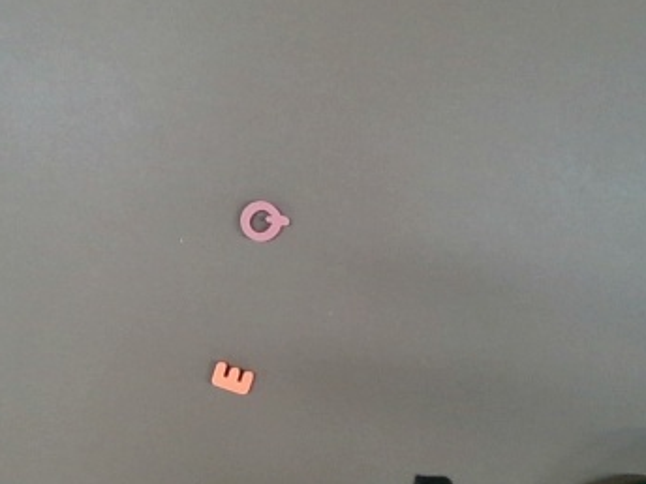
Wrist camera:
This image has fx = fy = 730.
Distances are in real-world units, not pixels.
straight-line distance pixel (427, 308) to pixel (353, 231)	8.9 cm.
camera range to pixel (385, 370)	61.9 cm.
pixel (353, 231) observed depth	60.4 cm.
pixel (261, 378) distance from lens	60.6 cm.
